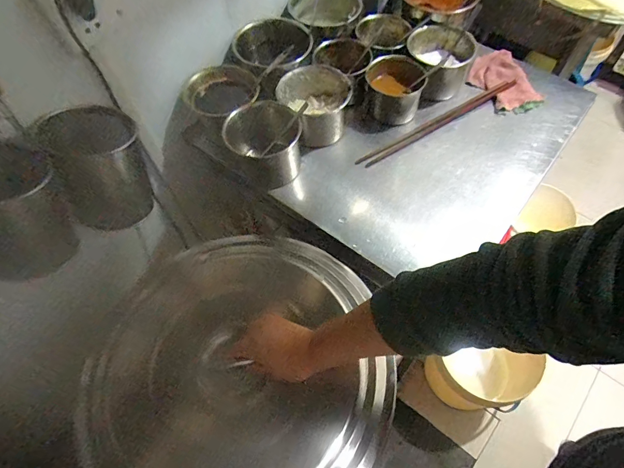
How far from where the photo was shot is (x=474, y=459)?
3.633 ft

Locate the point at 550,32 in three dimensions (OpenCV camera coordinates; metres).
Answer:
(0.551, -0.459, 0.871)

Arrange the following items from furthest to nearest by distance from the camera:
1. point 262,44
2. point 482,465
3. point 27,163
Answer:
point 482,465 → point 262,44 → point 27,163

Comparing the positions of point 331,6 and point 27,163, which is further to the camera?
point 331,6

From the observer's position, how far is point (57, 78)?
23.99 inches

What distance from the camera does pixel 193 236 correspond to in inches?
34.67

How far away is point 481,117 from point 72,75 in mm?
735

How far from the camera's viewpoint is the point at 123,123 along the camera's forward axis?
2.164 ft

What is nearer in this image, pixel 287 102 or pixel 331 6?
pixel 287 102

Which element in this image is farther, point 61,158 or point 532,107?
point 532,107

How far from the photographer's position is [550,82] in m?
0.859

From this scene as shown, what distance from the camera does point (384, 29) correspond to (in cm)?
88.6

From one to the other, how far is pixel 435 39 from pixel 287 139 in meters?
0.397

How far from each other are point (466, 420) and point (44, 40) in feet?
4.431

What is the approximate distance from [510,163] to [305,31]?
494mm

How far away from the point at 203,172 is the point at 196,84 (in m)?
0.168

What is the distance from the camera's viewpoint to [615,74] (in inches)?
73.01

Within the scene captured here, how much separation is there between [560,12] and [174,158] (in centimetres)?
87.1

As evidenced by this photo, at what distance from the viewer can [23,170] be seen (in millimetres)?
603

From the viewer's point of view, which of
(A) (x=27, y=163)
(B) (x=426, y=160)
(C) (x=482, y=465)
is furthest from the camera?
(C) (x=482, y=465)

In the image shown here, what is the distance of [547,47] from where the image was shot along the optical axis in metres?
0.940

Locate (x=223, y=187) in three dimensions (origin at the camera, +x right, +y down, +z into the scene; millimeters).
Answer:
(-182, -95, 851)

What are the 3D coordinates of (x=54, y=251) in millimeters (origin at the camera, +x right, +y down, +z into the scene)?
(-408, 32, 657)
